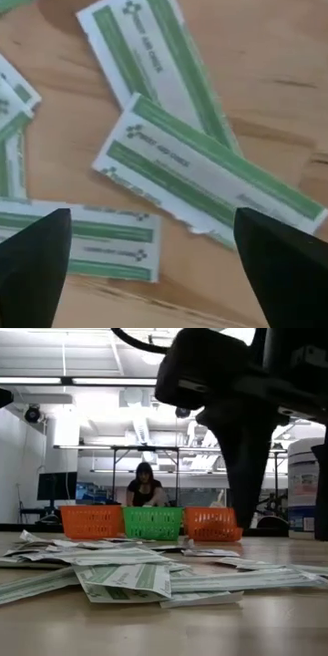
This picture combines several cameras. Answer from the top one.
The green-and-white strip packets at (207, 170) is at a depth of 133 millimeters.
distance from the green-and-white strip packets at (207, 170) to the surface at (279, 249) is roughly 53 millimeters
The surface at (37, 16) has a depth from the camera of 118 millimeters.
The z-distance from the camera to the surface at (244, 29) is 119 millimeters.
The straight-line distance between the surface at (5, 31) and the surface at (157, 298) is 130 millimeters.
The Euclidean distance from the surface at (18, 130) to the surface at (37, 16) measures 45 millimeters.
